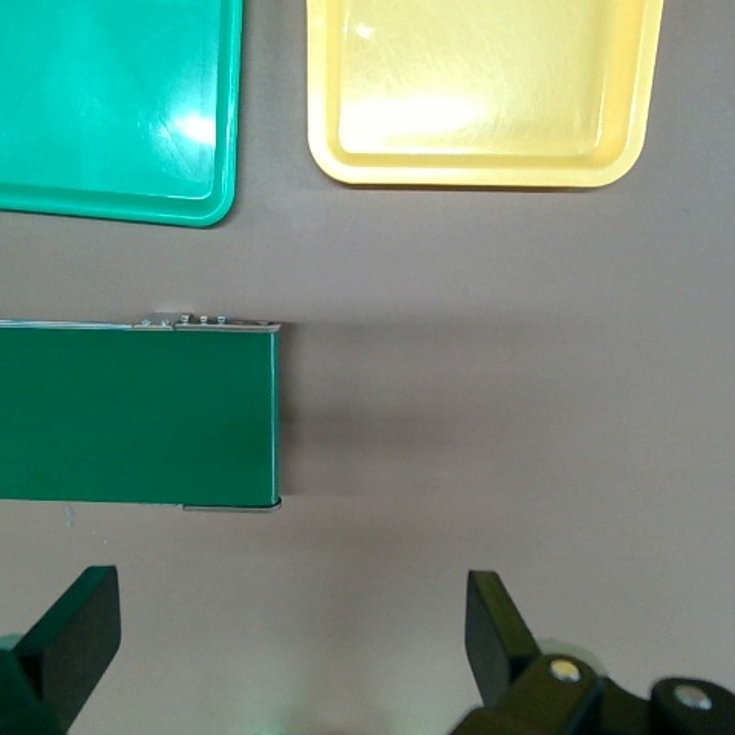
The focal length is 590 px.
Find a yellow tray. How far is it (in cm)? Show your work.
Location: (480, 92)
Opposite edges: (308, 94), (650, 94)
Size in the image = 650 - 308 = 342 px
Actual size ≈ 26.5 cm
Depth = focal length * actual size / size in the image = 590 * 26.5 / 342 = 45.7 cm
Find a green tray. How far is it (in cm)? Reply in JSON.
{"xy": [74, 107], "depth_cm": 48.6}
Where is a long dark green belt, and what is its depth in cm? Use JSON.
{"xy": [60, 411], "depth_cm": 47.9}
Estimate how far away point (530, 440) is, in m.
0.555
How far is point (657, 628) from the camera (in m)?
0.605
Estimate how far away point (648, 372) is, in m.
0.538
